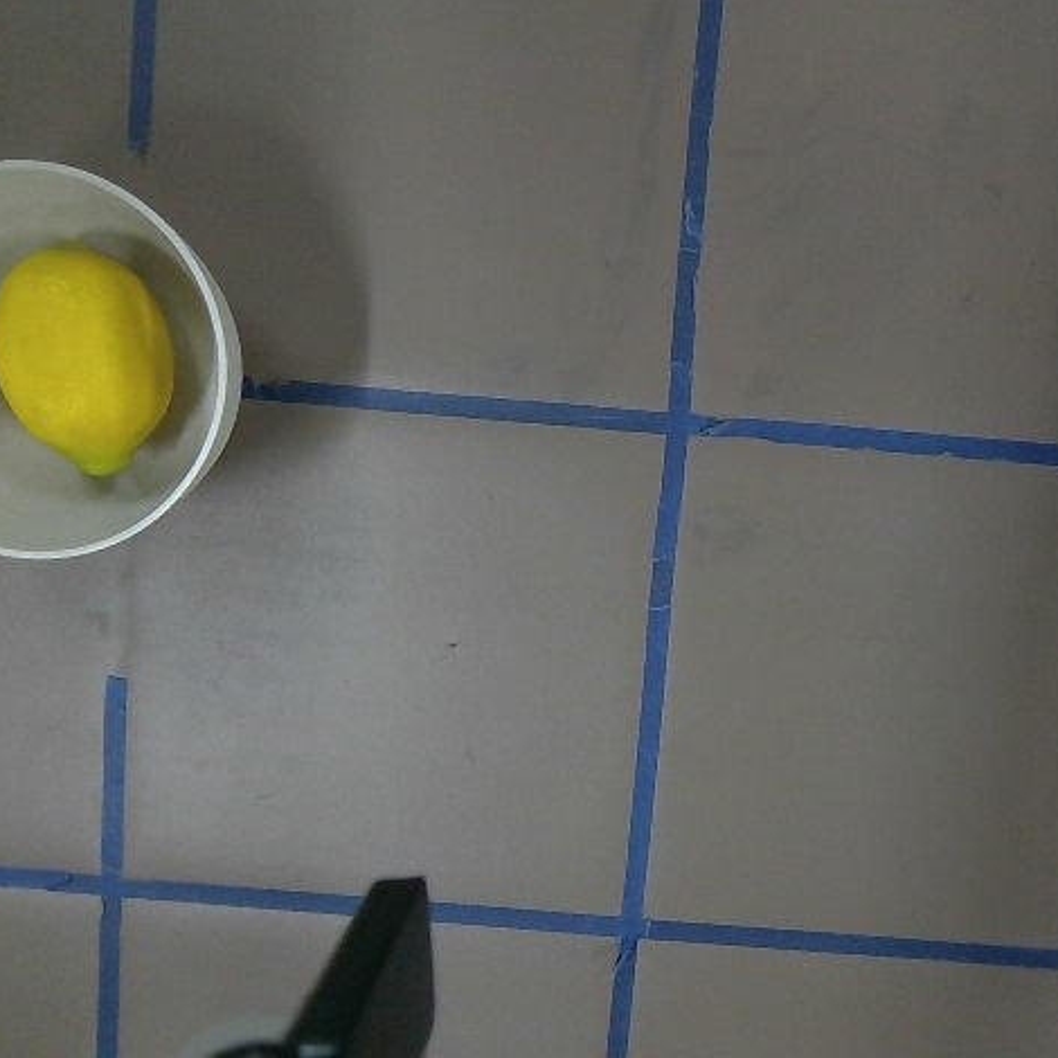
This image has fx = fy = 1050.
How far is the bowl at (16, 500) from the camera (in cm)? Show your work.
Actual size: about 14.4 cm
Edges: (91, 174), (91, 550)
Size in the image = 550 - 174 = 376 px
Depth = focal length * actual size / size in the image = 1050 * 14.4 / 376 = 40.2 cm
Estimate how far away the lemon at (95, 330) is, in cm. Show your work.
Actual size: about 7.4 cm
Edges: (27, 428), (134, 275)
Size in the image = sqrt((134 - 27)^2 + (428 - 275)^2) = 187 px
Depth = focal length * actual size / size in the image = 1050 * 7.4 / 187 = 41.6 cm
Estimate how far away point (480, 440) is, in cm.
47.3
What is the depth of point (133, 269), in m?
0.454
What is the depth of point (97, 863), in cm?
49.4
